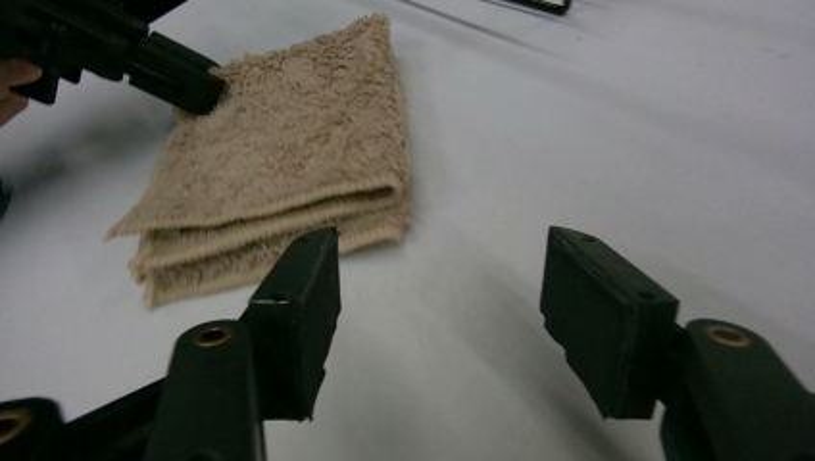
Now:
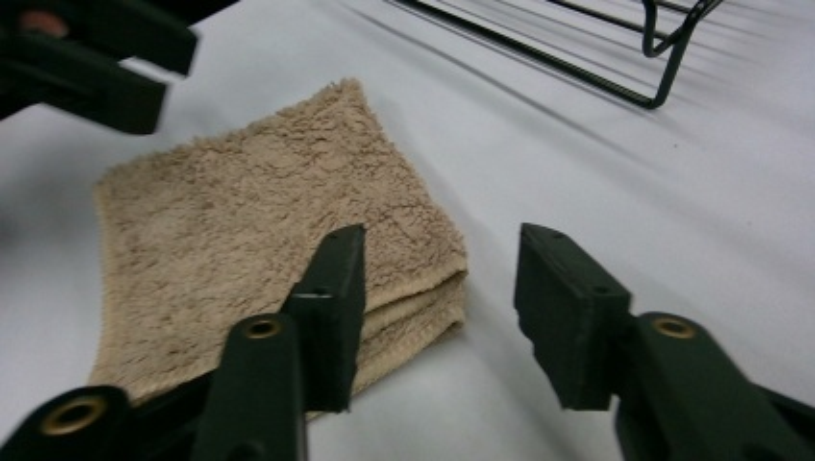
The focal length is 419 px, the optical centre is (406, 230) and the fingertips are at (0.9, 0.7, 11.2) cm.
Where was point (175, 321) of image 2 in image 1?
[192, 189]
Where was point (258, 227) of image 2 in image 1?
[267, 131]
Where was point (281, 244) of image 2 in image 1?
[278, 148]
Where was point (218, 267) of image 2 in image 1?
[230, 157]
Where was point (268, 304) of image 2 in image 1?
[254, 190]
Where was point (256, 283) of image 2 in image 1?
[252, 174]
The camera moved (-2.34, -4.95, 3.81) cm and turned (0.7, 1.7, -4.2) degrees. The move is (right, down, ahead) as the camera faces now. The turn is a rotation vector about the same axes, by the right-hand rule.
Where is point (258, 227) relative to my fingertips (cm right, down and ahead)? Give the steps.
In image 1: (267, 131)
Lens distortion: small
Without the rotation = (267, 131) rotated by (-0.7, -1.7, 4.2) degrees = (261, 125)
Disparity in y = 125 − 227 = -102 px
Pixels from centre = 125 − 230 = -105 px
Depth = (focal length × move down − pixels from centre × move ahead) ÷ disparity = (419 × (-4.95) − (-105) × 3.81) ÷ (-102) = (-2074.05 − (-400.05)) ÷ (-102) = -1674 ÷ (-102) = 16.4 cm
Right of the camera = (x − centre x) × depth ÷ focal length = (258 − 406) × 16.4 ÷ 419 = -5.8 cm
Down from the camera = (y − centre y) × depth ÷ focal length = (227 − 230) × 16.4 ÷ 419 = -0.1 cm
From the fingertips = (right, down, depth) − fingertips = (-5.8, -0.1, 16.4) − (0.9, 0.7, 11.2) = (-6.7, -0.8, 5.2) cm
Is that point where the fingertips would close? no
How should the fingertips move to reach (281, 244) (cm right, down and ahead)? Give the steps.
In image 1: (278, 148)
Lens distortion: small
Without the rotation = (278, 148) rotated by (-0.7, -1.7, 4.2) degrees = (271, 143)
Disparity in y = 143 − 244 = -101 px
Pixels from centre = 143 − 230 = -87 px
Depth = (focal length × move down − pixels from centre × move ahead) ÷ disparity = (419 × (-4.95) − (-87) × 3.81) ÷ (-101) = (-2074.05 − (-331.47)) ÷ (-101) = -1742.58 ÷ (-101) = 17.3 cm
Right of the camera = (x − centre x) × depth ÷ focal length = (281 − 406) × 17.3 ÷ 419 = -5.2 cm
Down from the camera = (y − centre y) × depth ÷ focal length = (244 − 230) × 17.3 ÷ 419 = 0.6 cm
From the fingertips = (right, down, depth) − fingertips = (-5.2, 0.6, 17.3) − (0.9, 0.7, 11.2) = (-6.1, -0.1, 6.1) cm
Is that point where the fingertips would close? no
